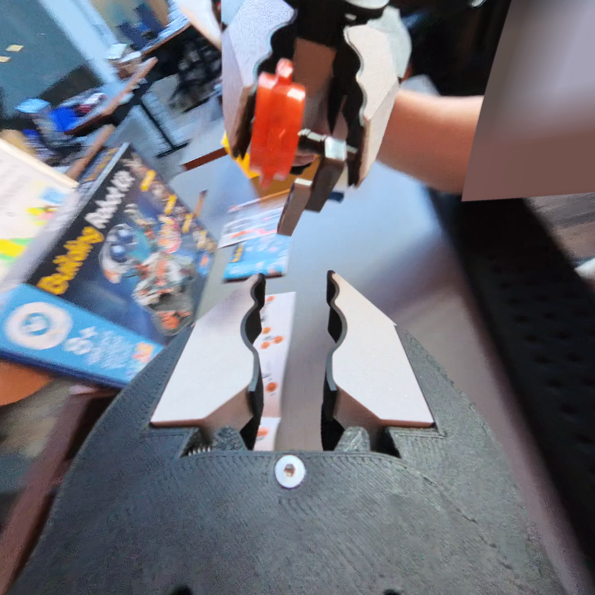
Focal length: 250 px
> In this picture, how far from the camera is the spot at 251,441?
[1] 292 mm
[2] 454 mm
1
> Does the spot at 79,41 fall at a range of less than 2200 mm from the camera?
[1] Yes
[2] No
2
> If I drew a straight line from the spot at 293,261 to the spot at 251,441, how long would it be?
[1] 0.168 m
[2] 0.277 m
2
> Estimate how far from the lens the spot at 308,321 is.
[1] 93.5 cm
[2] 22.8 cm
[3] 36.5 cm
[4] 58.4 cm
3
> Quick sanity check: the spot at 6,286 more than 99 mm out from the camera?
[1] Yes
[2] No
1
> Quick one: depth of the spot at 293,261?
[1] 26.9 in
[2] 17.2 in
2
